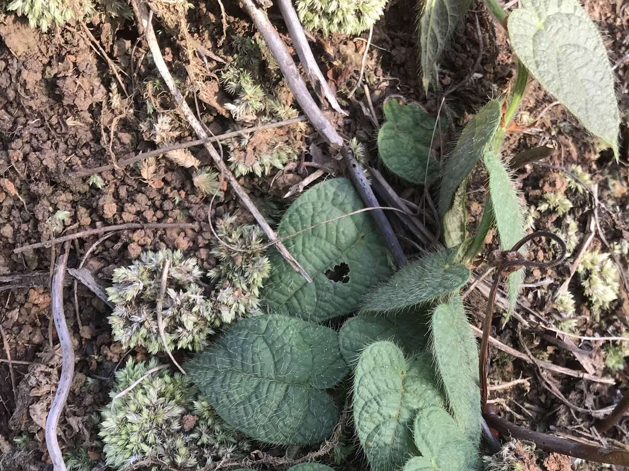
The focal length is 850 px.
The camera is separated from the spot at 437,363 by 0.252 metres.
By my estimate, the pale moss clump at pixel 160,421 is 0.262 metres from the camera.
The z-distance from the camera to the spot at 197,242 is 0.273 metres.
In terms of distance to the camera, between the spot at 605,199 and the spot at 313,448 the larger belongs to the spot at 605,199.
The spot at 437,363 and the pale moss clump at pixel 160,421 sit about 0.086 metres from each other.
